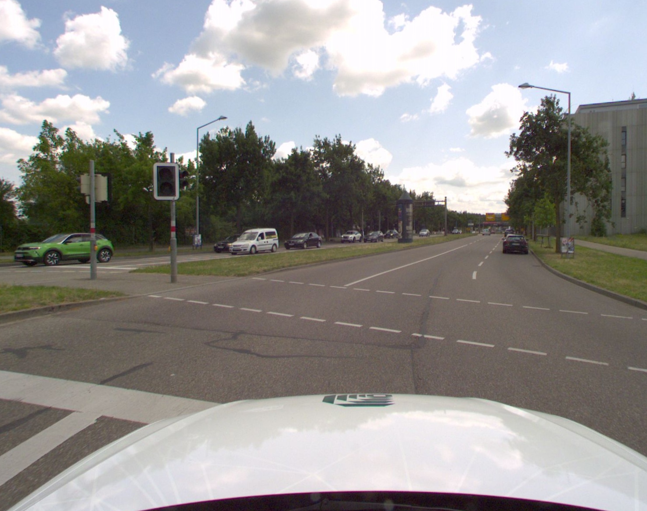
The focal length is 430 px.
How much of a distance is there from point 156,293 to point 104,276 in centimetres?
461

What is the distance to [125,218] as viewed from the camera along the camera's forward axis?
1373 inches

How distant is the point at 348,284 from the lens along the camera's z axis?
11.7 m

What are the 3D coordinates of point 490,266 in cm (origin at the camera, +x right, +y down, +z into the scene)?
(769, 47, 1907)

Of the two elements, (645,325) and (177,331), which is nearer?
(177,331)

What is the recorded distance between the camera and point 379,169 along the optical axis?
72933 mm

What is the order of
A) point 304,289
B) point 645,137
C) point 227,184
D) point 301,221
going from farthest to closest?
point 645,137 > point 301,221 > point 227,184 > point 304,289

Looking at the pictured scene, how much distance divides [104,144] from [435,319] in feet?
89.8

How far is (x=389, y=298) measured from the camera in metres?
9.65

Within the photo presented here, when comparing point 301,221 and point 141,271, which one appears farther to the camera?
point 301,221

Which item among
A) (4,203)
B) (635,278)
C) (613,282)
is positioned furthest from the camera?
(4,203)

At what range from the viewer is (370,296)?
392 inches

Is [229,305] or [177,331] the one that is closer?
[177,331]

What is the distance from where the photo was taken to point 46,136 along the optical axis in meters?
27.8

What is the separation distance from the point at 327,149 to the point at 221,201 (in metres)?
18.5

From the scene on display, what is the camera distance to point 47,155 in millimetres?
27322

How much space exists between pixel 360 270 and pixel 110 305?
922cm

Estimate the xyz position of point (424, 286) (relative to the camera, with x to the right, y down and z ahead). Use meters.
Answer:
(2.82, 0.83, 11.74)

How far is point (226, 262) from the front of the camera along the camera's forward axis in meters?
17.6

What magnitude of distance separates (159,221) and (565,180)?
31.4 meters

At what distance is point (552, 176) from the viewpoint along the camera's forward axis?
25496mm

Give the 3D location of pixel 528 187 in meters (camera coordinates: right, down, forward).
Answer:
(26.56, -8.64, 53.04)

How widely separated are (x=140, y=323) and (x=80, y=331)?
80cm
